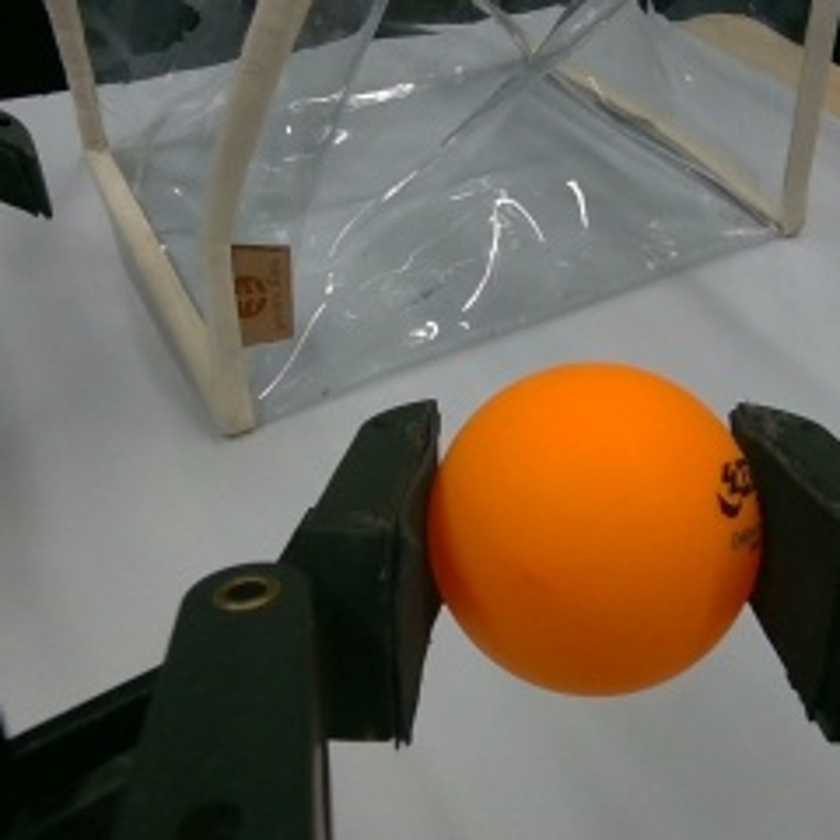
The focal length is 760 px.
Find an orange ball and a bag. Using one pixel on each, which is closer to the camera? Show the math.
Orange ball: pixel (593, 519), depth ≈ 6.8 cm
Bag: pixel (404, 173), depth ≈ 35.5 cm
Comparison: 6.8 < 35.5
Closer: orange ball
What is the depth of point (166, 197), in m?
0.329
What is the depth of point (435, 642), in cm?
19.7
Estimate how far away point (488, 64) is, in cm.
43.1
